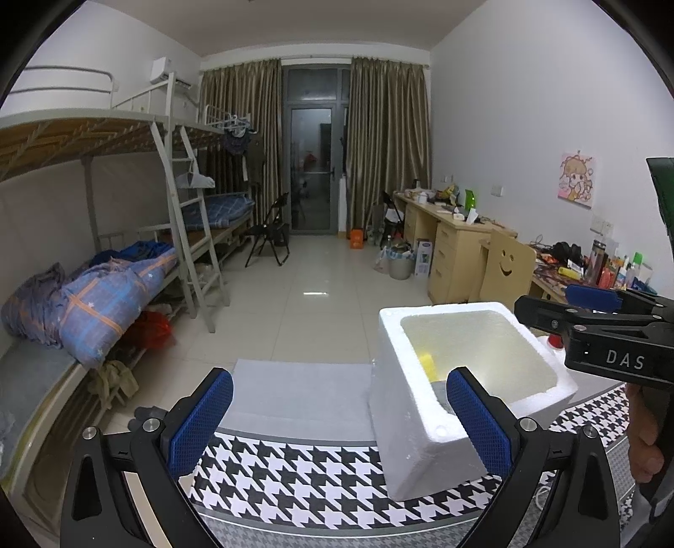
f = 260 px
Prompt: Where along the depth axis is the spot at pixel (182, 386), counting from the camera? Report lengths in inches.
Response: 47.3

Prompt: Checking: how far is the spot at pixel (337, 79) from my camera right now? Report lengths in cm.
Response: 276.3

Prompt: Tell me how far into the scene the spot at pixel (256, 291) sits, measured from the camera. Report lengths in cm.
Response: 223.1

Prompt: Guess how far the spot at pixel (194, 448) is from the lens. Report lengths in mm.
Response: 68

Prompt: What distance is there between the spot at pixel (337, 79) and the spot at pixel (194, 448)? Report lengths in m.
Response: 4.103

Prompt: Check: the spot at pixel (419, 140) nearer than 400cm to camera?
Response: Yes

